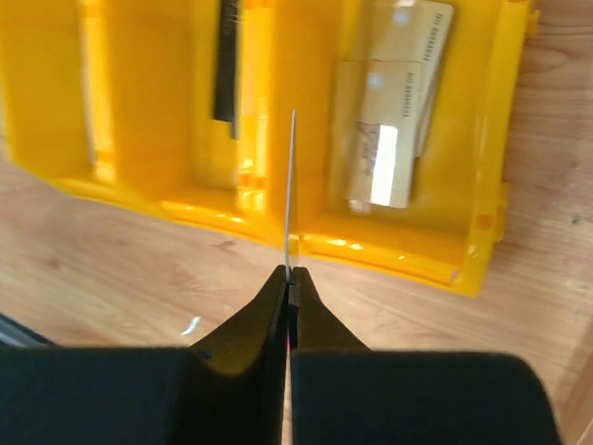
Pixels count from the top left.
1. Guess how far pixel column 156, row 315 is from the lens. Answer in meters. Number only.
0.421
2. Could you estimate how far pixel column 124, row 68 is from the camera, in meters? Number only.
0.271
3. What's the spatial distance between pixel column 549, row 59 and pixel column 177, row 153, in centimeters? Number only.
24.8
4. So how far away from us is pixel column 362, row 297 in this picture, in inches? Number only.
11.8
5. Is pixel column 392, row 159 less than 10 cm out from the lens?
no
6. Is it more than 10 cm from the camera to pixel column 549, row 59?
yes
